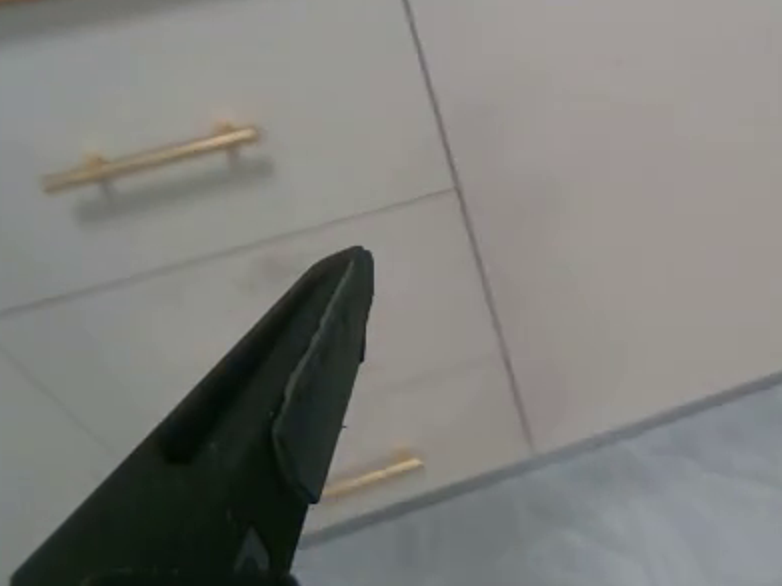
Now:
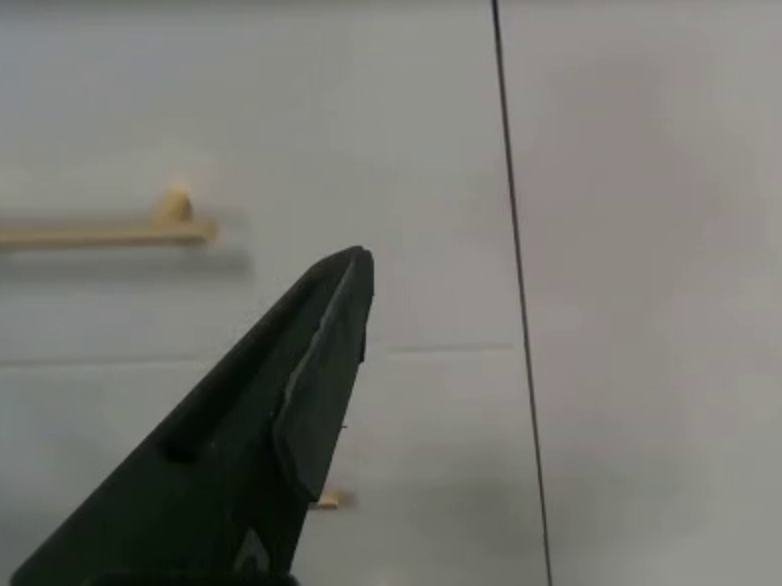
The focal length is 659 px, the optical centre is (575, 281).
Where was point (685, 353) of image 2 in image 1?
[555, 173]
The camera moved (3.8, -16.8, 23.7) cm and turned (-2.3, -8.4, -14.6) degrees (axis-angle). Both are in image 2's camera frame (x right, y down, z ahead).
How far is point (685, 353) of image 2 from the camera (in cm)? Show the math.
In image 1: (555, 173)
Lens distortion: small
Without the rotation = (555, 173) rotated by (2.3, 8.4, 14.6) degrees = (683, 156)
Disparity in y = 156 - 353 = -197 px
Pixels from centre = 156 - 281 = -125 px
Depth = (focal length × move down - pixels from centre × move ahead) / disparity = (659 × (-16.8) - (-125) × 23.7) / (-197) = (-11071.2 - (-2962.5)) / (-197) = -8108.7 / (-197) = 41.2 cm
